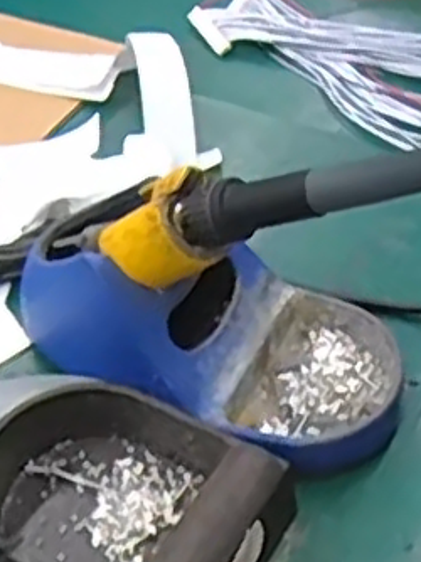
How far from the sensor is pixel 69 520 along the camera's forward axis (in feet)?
1.17

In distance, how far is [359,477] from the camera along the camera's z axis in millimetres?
361

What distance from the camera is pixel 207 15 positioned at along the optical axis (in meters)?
0.57

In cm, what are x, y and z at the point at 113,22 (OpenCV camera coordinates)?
(-6.2, -16.6, 61.1)

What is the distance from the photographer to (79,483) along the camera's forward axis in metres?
0.37

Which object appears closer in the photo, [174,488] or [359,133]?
[174,488]

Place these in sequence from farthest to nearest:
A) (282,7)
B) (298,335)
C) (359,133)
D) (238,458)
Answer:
(282,7) → (359,133) → (298,335) → (238,458)

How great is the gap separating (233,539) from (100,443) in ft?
0.26

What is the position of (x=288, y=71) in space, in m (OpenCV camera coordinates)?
(0.045, -0.121, 0.549)

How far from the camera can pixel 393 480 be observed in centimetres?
36.0

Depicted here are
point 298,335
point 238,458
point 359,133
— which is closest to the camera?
point 238,458

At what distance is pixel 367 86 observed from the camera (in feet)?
1.74

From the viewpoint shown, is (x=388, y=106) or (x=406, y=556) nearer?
(x=406, y=556)

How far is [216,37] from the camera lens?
0.57m

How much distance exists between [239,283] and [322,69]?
0.20 m

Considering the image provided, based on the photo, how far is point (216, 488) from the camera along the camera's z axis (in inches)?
12.86

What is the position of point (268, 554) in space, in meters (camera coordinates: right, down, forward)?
(0.020, 0.091, 0.337)

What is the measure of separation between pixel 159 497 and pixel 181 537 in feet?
0.13

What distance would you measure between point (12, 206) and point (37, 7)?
25.5 cm

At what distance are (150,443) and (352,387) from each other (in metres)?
0.08

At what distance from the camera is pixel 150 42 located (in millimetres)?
502

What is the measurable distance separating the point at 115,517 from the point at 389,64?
0.31m

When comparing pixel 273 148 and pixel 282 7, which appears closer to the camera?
pixel 273 148
